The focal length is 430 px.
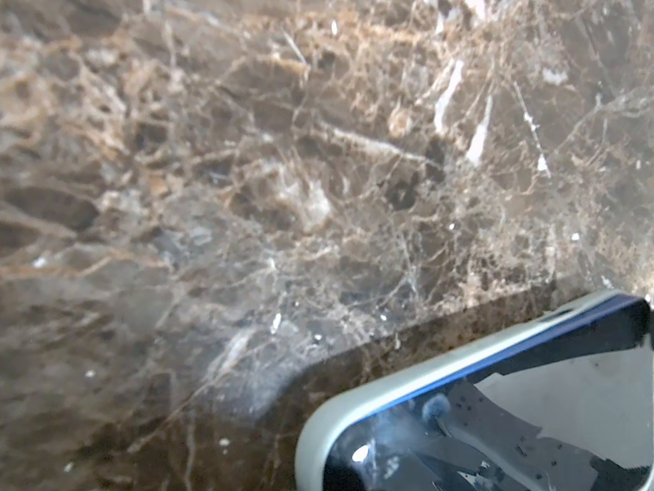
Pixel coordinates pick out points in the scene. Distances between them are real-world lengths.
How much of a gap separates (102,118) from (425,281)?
8.7 centimetres

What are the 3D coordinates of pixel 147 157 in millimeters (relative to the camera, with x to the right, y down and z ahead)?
(-35, -16, 86)

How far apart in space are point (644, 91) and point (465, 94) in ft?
0.402

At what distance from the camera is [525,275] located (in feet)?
0.477

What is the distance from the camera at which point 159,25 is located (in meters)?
0.089

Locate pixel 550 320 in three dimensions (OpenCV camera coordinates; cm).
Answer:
(7.2, 2.3, 13.6)

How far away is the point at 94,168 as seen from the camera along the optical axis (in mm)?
81

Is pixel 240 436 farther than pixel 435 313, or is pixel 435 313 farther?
pixel 435 313

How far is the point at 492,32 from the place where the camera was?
0.142m

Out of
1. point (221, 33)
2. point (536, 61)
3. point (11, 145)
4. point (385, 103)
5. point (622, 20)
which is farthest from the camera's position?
point (622, 20)

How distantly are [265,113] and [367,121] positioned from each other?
0.095 feet

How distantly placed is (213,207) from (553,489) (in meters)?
0.133

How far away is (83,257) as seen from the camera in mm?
79

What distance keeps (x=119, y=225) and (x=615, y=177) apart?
0.191 m

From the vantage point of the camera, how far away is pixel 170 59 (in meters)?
0.089

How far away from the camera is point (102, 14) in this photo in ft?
0.273

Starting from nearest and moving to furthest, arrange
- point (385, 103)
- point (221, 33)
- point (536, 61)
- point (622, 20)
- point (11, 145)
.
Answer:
point (11, 145), point (221, 33), point (385, 103), point (536, 61), point (622, 20)

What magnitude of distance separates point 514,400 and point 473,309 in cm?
2.7

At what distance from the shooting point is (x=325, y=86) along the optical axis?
10.8 cm

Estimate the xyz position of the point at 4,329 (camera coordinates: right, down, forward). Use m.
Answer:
(-0.054, 0.013, 0.072)

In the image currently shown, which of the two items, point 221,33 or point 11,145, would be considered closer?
point 11,145

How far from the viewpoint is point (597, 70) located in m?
0.177

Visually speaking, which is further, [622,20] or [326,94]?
[622,20]
